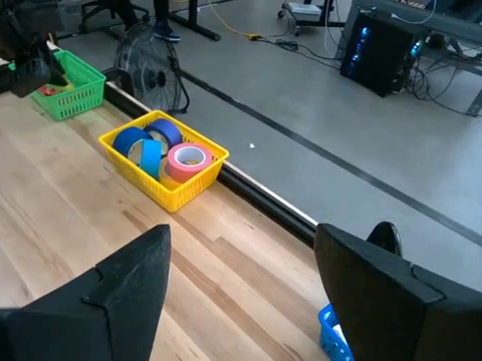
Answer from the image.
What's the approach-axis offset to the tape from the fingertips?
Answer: About 328 millimetres along the axis.
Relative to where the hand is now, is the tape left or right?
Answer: Left!
